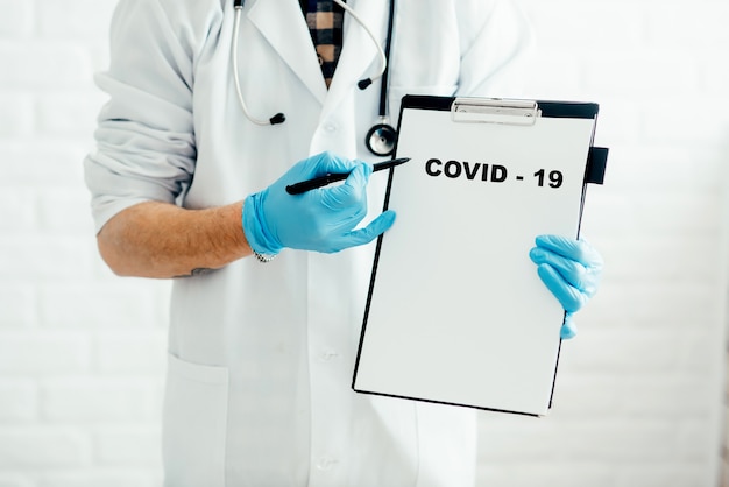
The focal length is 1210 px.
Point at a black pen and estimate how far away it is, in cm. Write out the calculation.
Position in the image: (338, 177)
Endpoints: (287, 190), (409, 159)
Size in the image = sqrt((409 - 287)^2 + (190 - 159)^2) = 126 px
Actual size: about 13.3 cm
Distance = focal length * actual size / size in the image = 1210 * 13.3 / 126 = 127.7 cm
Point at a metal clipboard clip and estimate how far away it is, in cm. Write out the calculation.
Position in the image: (495, 111)
Endpoints: (451, 110), (540, 112)
Size in the image = sqrt((540 - 451)^2 + (112 - 110)^2) = 89 px
Actual size: about 9.5 cm
Distance = focal length * actual size / size in the image = 1210 * 9.5 / 89 = 129.2 cm
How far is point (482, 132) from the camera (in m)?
1.292
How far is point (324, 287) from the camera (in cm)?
142.2
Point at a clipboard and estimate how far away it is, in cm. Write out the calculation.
Position in the image: (475, 252)
Endpoints: (436, 401), (512, 100)
Size in the image = sqrt((512 - 436)^2 + (401 - 100)^2) = 310 px
Actual size: about 33.2 cm
Distance = focal length * actual size / size in the image = 1210 * 33.2 / 310 = 129.6 cm
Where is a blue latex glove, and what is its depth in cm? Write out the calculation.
Position in the image: (313, 210)
Endpoints: (243, 225), (394, 212)
Size in the image = sqrt((394 - 243)^2 + (225 - 212)^2) = 152 px
Actual size: about 16.2 cm
Distance = focal length * actual size / size in the image = 1210 * 16.2 / 152 = 129.0 cm
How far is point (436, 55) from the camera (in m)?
1.422
